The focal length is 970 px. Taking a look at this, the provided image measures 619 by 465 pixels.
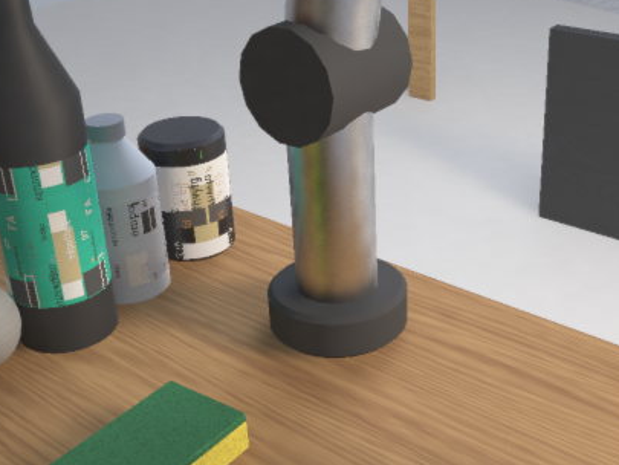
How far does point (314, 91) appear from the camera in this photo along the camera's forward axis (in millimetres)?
610

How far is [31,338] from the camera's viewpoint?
2.388 feet

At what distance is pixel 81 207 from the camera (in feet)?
2.273

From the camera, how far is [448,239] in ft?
8.861

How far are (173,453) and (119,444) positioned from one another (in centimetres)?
3.5

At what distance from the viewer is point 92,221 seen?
2.317 ft

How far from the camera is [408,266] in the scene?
8.438 ft

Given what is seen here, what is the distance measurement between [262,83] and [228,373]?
20.8 centimetres

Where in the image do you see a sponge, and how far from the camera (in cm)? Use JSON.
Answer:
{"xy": [158, 442], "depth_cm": 58.4}

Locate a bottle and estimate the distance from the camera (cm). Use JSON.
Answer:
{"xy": [35, 162], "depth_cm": 66.1}

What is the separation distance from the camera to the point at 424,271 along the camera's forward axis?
8.350 feet

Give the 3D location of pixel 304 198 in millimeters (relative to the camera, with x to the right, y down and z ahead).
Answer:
(-3, -24, 672)

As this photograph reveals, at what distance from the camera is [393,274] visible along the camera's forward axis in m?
0.735

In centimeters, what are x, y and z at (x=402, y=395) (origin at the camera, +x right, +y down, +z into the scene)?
(6.4, 11.1, 65.6)
